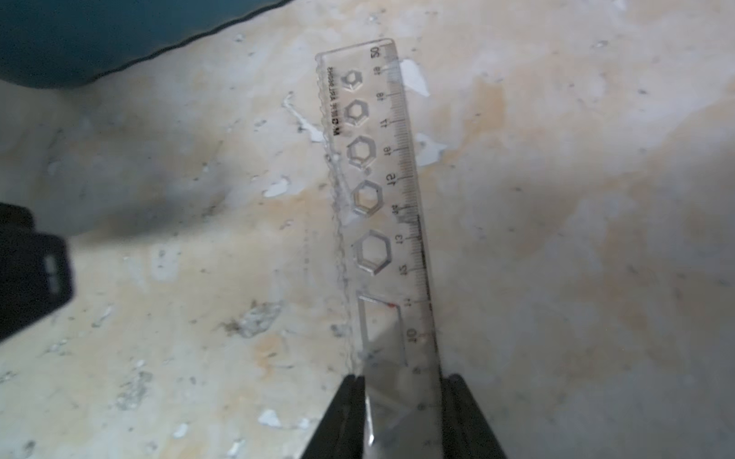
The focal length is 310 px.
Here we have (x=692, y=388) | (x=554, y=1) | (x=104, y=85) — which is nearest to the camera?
(x=692, y=388)

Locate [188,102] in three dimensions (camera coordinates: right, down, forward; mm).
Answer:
(-74, -50, 134)

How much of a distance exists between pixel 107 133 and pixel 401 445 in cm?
16.6

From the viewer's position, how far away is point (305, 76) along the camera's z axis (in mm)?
121

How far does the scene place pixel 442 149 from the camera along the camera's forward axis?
0.344 ft

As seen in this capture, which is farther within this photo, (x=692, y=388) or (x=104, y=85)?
(x=104, y=85)

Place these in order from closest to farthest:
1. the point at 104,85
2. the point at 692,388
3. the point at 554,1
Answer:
the point at 692,388
the point at 554,1
the point at 104,85

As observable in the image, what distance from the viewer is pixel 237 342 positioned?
117 mm

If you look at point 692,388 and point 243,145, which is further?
point 243,145

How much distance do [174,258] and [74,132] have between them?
3.02 inches

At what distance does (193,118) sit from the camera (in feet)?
0.435

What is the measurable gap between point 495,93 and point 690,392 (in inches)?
4.03

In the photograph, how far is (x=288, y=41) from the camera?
12.5 cm

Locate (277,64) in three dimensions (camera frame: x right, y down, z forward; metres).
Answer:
(-0.036, -0.062, 0.125)

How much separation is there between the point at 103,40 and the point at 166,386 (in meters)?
0.125

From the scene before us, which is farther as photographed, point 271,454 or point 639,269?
point 271,454

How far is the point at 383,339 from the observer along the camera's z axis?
10.2cm

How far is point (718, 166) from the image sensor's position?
83mm

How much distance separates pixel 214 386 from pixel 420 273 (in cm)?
8.3

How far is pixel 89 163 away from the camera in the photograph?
14.3cm

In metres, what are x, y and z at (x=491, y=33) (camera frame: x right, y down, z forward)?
(0.045, -0.066, 0.104)

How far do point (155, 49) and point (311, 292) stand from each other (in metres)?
0.118

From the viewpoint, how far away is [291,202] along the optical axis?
0.385 feet
